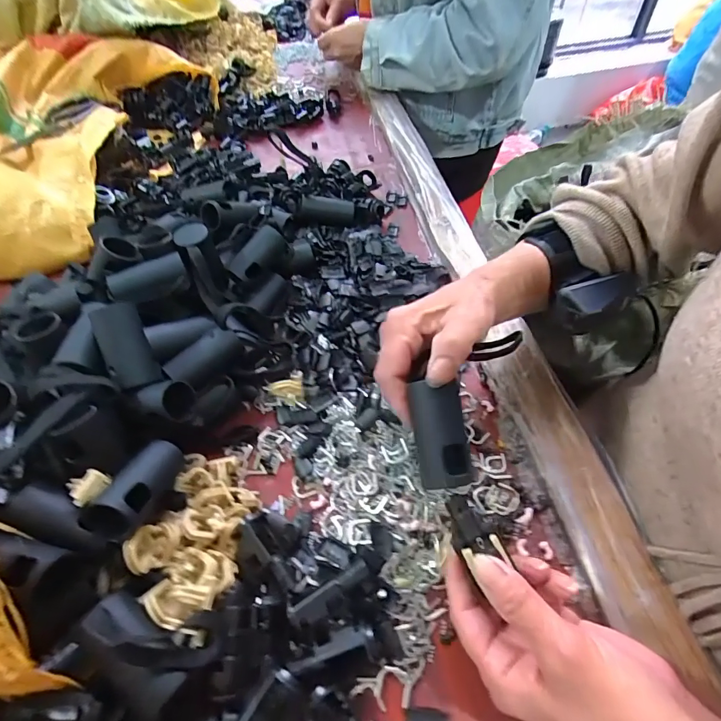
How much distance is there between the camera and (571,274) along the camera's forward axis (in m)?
0.308

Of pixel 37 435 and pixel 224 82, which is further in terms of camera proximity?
pixel 224 82

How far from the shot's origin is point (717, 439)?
18.2 cm

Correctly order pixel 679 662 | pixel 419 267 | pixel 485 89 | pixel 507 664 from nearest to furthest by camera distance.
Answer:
pixel 507 664, pixel 679 662, pixel 419 267, pixel 485 89

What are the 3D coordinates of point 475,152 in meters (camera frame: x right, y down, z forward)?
(0.206, -0.374, 0.748)

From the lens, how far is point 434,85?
617 millimetres

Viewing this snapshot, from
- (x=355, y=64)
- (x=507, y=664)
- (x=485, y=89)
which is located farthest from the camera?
(x=355, y=64)

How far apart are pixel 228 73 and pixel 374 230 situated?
0.461m

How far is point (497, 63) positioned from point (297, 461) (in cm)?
58.0

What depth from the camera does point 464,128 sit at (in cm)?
69.5

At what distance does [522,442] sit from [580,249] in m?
0.151

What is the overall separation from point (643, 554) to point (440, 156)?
68.4 cm

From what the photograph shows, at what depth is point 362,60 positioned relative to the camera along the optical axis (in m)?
0.679

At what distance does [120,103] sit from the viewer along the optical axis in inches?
26.06

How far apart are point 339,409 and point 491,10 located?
0.534 metres

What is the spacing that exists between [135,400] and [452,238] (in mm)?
349

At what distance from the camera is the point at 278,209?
0.491m

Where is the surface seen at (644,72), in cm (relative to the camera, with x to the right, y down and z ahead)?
(116.7, -118.6, 171.1)

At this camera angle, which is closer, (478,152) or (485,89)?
(485,89)

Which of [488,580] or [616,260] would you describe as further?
[616,260]

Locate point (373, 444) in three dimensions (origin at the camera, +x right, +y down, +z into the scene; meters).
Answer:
(0.010, 0.066, 0.325)

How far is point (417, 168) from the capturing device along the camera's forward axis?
54.3 cm

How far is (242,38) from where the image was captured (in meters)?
0.805
